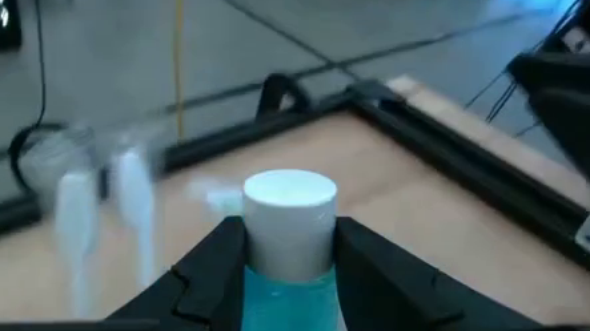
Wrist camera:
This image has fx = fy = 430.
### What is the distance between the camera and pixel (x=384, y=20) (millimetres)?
3664 millimetres, roughly.

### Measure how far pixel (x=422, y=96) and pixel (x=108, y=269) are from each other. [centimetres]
Roughly 51.2 centimetres.

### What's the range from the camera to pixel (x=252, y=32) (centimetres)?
Depth: 284.3 centimetres.

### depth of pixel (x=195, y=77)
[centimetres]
It's 221.0 centimetres away.

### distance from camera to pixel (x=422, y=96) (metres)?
Close to 0.658 metres.

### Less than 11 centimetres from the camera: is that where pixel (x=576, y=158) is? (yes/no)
No

